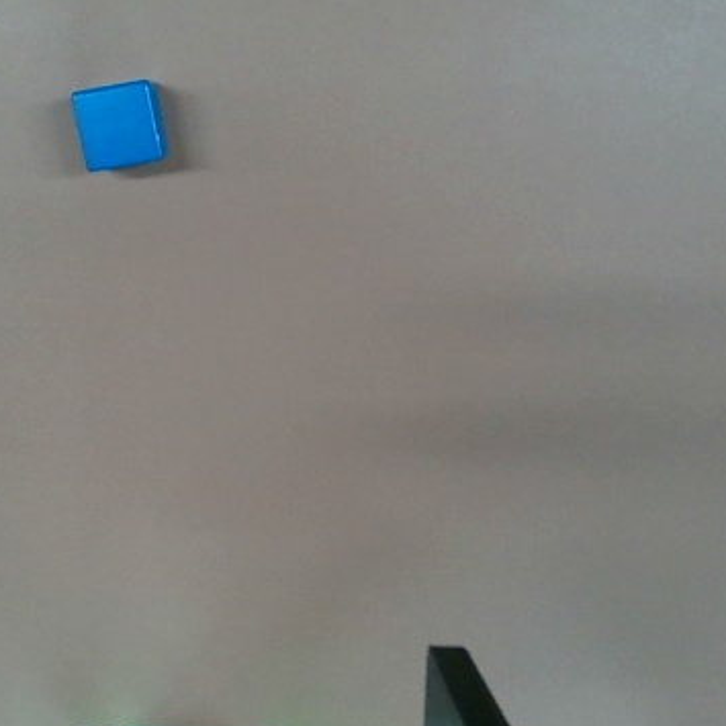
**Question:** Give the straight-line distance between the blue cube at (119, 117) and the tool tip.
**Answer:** 0.408 meters

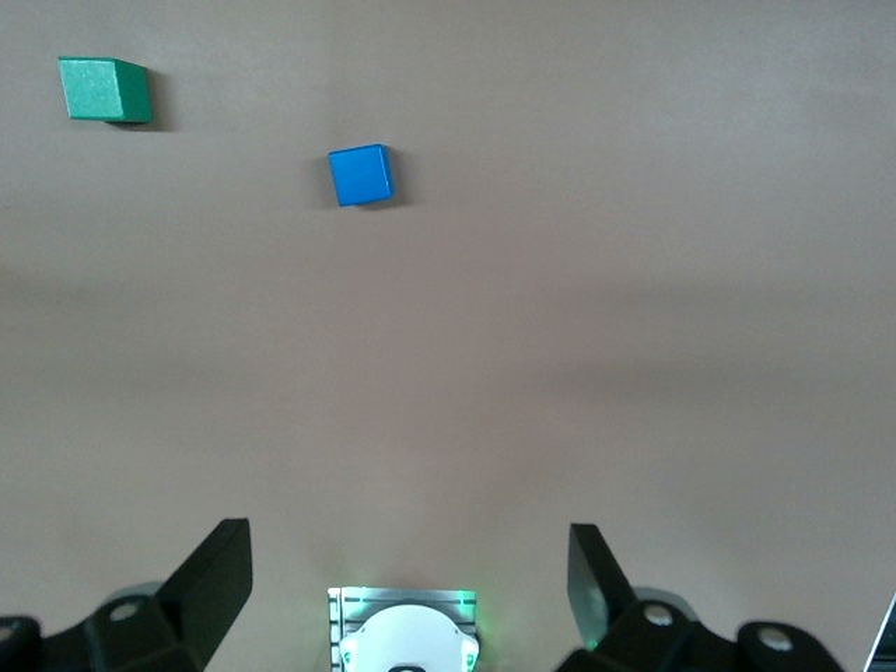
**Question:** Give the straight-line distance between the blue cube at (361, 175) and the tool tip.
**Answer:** 0.404 meters

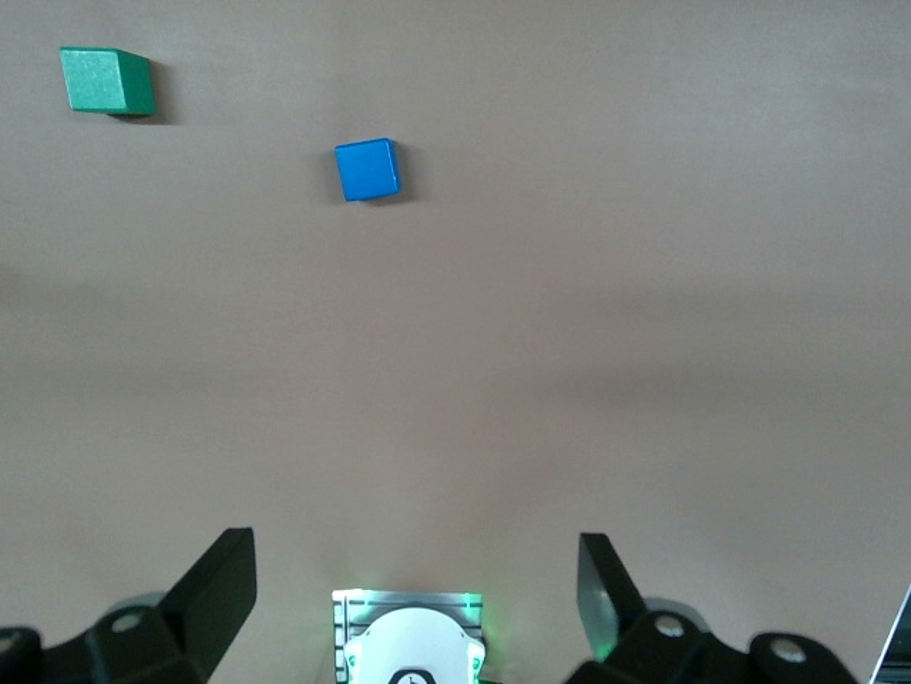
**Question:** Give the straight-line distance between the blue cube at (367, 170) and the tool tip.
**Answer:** 0.408 meters

